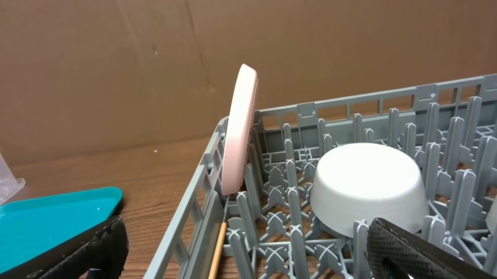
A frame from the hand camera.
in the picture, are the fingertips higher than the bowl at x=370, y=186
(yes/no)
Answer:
No.
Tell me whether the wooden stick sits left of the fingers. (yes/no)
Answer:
Yes.
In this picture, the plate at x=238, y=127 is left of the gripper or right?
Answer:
left
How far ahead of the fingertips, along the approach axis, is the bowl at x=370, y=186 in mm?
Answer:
123
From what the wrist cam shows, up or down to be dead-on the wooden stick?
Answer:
down
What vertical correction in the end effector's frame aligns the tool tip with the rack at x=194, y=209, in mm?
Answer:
110 down
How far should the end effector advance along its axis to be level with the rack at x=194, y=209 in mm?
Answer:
141
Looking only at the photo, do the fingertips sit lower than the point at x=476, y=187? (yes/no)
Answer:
Yes.
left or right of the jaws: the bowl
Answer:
right
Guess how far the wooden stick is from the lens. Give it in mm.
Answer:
291
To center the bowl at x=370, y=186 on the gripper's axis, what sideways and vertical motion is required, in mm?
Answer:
114 to the right, 67 down
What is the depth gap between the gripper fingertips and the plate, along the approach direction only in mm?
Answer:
178
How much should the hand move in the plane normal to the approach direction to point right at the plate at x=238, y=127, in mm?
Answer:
10 to the left, 30 down
